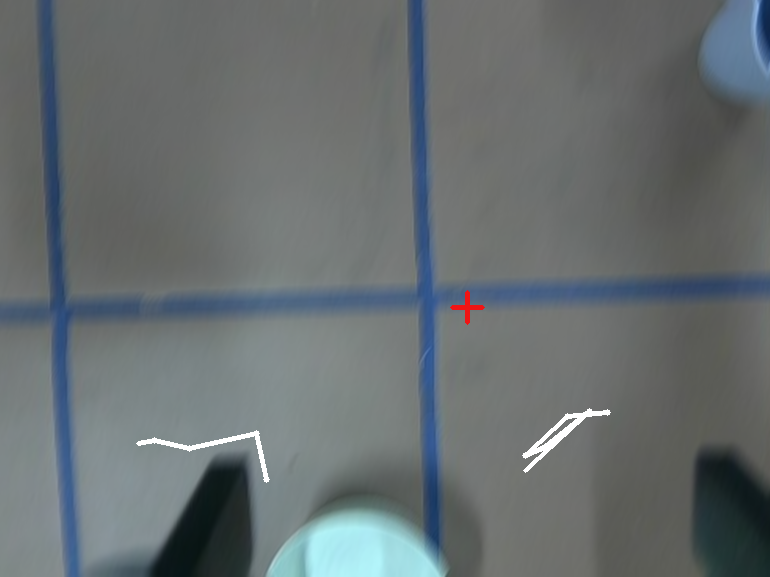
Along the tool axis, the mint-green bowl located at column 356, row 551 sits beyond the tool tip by 31.3 centimeters.
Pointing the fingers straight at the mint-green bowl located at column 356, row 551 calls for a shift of 5.2 centimeters left and 21.0 centimeters down.
